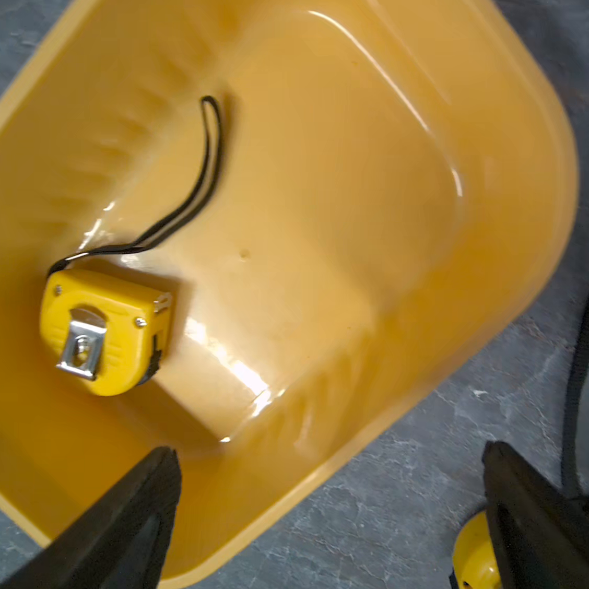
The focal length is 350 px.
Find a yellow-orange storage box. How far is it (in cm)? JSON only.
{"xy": [322, 188], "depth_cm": 17.4}
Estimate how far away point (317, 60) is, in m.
0.164
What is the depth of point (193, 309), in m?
0.188
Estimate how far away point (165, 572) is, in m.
0.149
